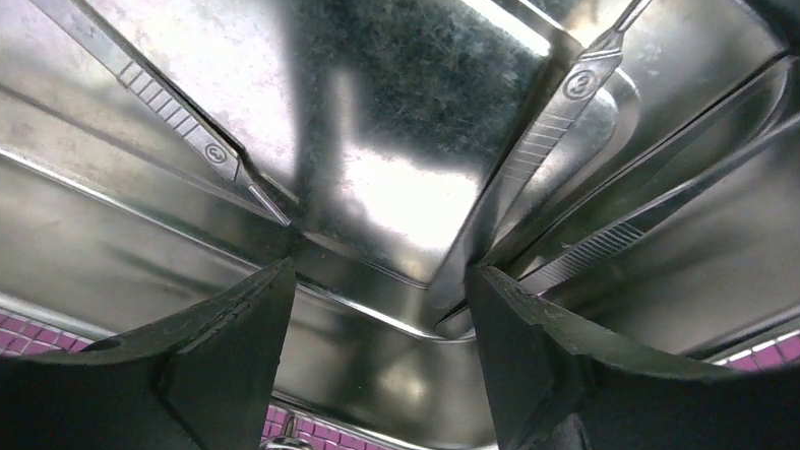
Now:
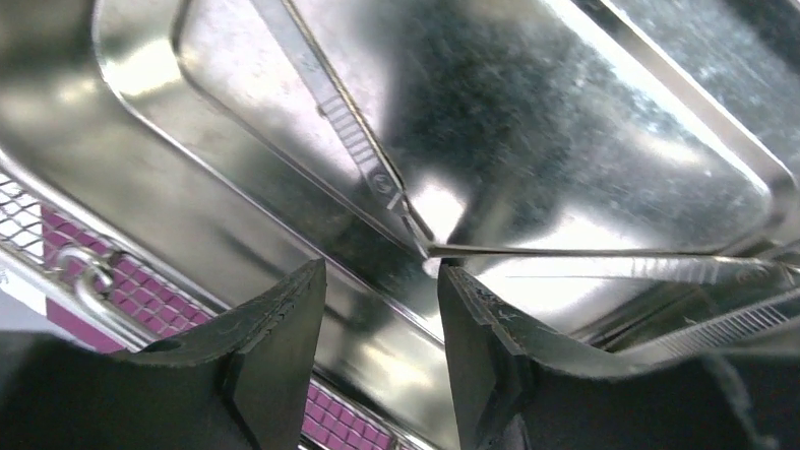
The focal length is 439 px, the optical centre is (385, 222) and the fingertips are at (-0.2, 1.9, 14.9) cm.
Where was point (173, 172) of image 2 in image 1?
out of view
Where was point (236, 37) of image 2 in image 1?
out of view
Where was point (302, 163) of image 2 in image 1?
[140, 148]
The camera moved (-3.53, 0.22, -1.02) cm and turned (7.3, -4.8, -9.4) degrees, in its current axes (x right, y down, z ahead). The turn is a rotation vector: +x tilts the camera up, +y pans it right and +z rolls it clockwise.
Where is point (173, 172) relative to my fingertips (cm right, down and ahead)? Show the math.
Match in image 1: out of view, so can't triangulate
Estimated depth: about 15.6 cm
Right of the camera = (x - centre x) * depth / focal length = (173 - 385) * 15.6 / 439 = -7.5 cm
Down from the camera = (y - centre y) * depth / focal length = (172 - 222) * 15.6 / 439 = -1.8 cm
Offset = (right, down, depth) - fingertips = (-7.5, -1.8, 15.6) - (-0.2, 1.9, 14.9) = (-7.3, -3.7, 0.7) cm
Between the fingers? no
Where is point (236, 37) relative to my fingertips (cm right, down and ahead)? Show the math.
Match in image 1: out of view, so can't triangulate
Estimated depth: about 13.3 cm
Right of the camera = (x - centre x) * depth / focal length = (236 - 385) * 13.3 / 439 = -4.5 cm
Down from the camera = (y - centre y) * depth / focal length = (37 - 222) * 13.3 / 439 = -5.6 cm
Offset = (right, down, depth) - fingertips = (-4.5, -5.6, 13.3) - (-0.2, 1.9, 14.9) = (-4.3, -7.5, -1.6) cm
Between the fingers? no
